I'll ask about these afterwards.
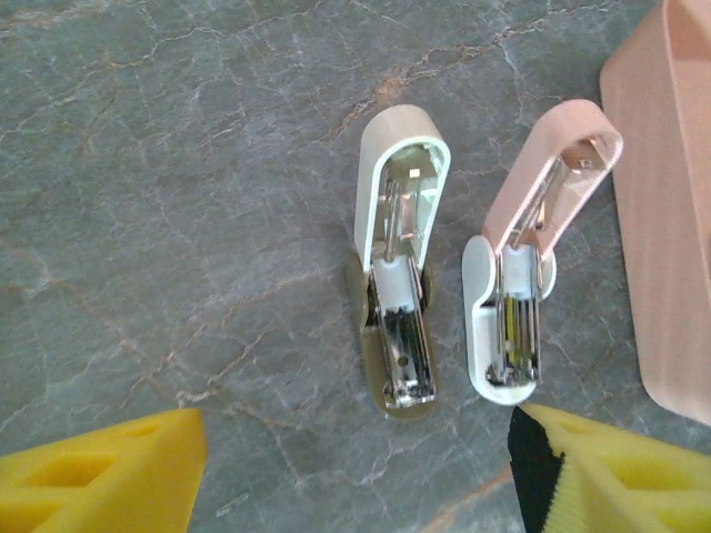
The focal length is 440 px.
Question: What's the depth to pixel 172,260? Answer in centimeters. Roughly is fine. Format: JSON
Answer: {"estimate_cm": 17}

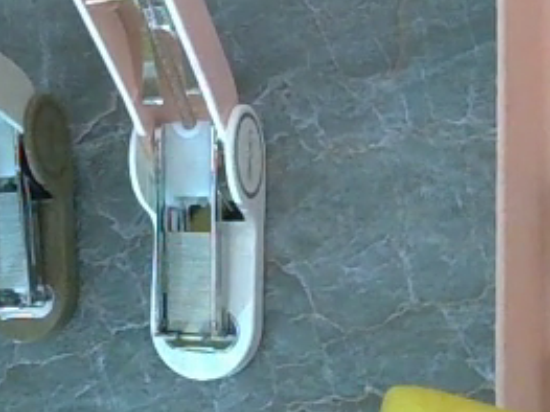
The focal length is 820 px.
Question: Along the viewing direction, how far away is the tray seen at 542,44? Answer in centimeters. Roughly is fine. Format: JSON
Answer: {"estimate_cm": 20}

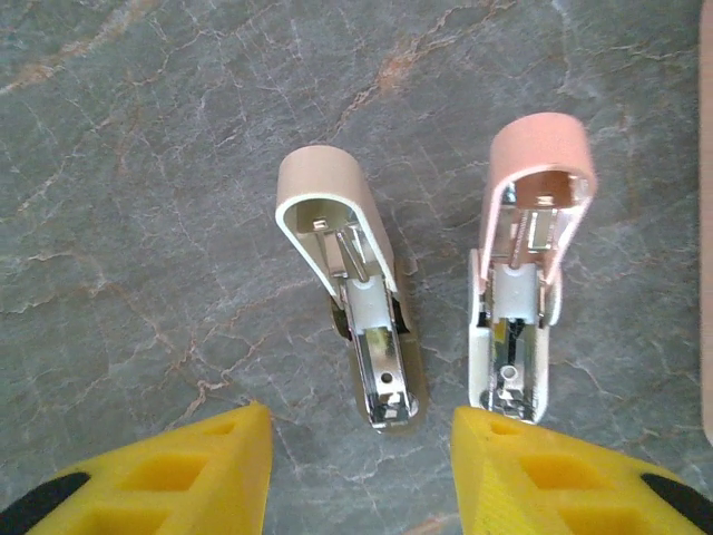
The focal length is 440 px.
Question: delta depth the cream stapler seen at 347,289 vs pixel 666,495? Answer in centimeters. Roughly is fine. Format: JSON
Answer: {"estimate_cm": 9}

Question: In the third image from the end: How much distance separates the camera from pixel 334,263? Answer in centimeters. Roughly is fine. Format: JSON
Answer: {"estimate_cm": 18}

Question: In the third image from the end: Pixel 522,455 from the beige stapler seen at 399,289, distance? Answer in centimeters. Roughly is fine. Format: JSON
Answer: {"estimate_cm": 8}

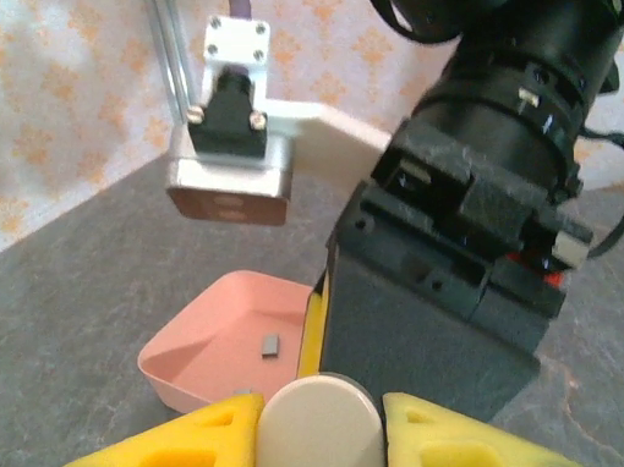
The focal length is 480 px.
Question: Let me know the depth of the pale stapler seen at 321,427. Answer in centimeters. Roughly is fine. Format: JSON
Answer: {"estimate_cm": 8}

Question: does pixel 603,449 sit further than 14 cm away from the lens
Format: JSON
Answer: {"estimate": true}

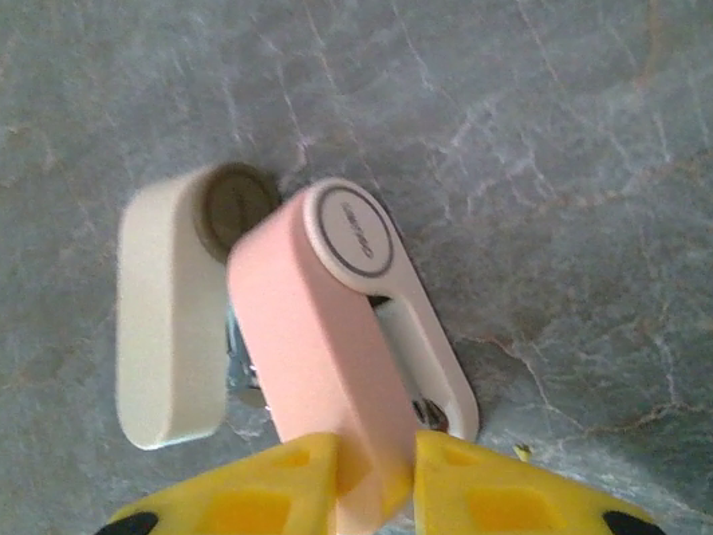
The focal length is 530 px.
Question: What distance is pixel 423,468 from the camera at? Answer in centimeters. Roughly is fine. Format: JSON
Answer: {"estimate_cm": 8}

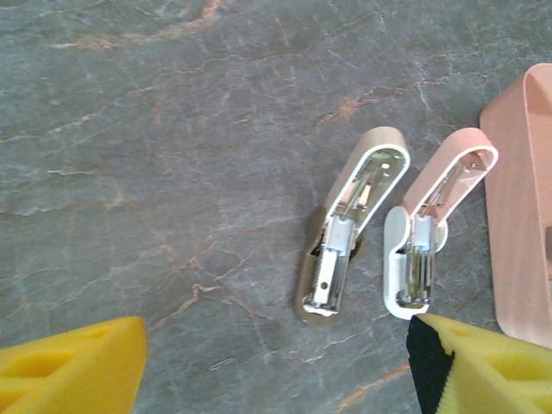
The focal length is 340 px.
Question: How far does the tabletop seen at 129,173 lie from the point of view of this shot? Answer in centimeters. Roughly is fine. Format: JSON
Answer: {"estimate_cm": 19}

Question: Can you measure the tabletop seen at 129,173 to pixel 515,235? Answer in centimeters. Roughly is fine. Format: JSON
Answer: {"estimate_cm": 23}

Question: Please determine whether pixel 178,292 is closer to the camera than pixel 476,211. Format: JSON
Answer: {"estimate": true}

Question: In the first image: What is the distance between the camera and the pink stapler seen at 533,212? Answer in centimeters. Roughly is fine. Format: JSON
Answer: {"estimate_cm": 15}

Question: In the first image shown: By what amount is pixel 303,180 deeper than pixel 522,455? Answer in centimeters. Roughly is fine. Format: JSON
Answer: {"estimate_cm": 9}

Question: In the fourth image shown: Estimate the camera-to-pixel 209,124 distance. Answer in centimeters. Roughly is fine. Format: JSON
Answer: {"estimate_cm": 15}

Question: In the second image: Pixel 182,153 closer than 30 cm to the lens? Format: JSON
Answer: {"estimate": true}

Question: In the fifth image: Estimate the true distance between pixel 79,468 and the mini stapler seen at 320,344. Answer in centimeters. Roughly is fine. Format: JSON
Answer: {"estimate_cm": 21}

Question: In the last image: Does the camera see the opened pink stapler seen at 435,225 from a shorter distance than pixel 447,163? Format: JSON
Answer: {"estimate": false}

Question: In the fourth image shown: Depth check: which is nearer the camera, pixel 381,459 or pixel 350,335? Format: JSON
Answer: {"estimate": "pixel 381,459"}

